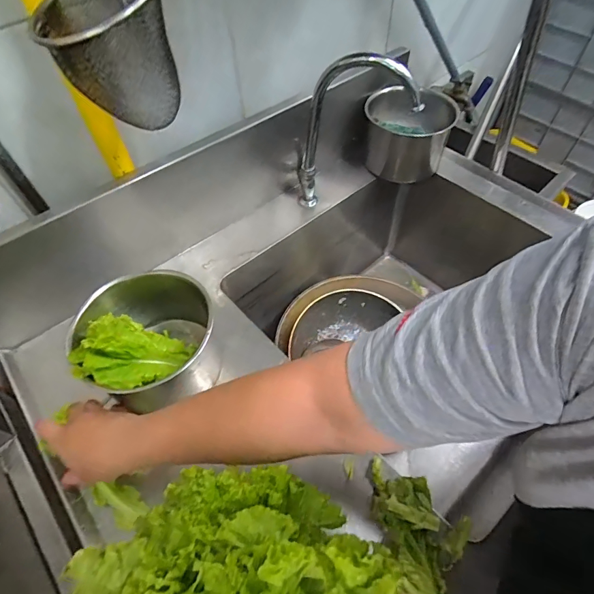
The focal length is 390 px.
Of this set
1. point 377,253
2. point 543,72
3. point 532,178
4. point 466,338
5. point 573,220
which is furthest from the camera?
point 543,72

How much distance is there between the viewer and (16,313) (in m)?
0.557

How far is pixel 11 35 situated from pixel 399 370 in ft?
1.803

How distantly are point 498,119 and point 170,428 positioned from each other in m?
1.578

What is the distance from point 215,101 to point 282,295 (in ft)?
1.338

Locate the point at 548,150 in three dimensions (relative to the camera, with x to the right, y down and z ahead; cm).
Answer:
(90.7, -52.7, 139.2)

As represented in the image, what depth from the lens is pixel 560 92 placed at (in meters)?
1.292

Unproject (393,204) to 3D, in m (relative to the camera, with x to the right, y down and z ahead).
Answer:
(0.230, -0.220, 0.920)

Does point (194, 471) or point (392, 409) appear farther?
point (194, 471)

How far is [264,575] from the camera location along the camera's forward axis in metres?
0.241

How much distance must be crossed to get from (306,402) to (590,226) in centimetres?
22.6

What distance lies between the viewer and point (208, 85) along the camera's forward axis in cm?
62.5

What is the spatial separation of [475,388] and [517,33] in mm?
1718

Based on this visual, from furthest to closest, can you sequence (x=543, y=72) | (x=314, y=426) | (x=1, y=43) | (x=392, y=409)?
(x=543, y=72) > (x=1, y=43) > (x=314, y=426) > (x=392, y=409)

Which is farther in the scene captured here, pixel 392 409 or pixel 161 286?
pixel 161 286

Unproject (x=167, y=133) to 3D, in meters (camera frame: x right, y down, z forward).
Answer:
(-0.200, -0.253, 0.599)

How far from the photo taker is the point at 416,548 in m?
0.413

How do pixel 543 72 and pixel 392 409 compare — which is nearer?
pixel 392 409

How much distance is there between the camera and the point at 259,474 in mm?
328

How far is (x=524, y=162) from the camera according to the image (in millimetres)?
1166

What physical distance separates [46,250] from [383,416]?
49.0 cm

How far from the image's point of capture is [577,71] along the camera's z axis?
1229 mm

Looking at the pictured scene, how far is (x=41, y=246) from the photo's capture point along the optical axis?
514 millimetres
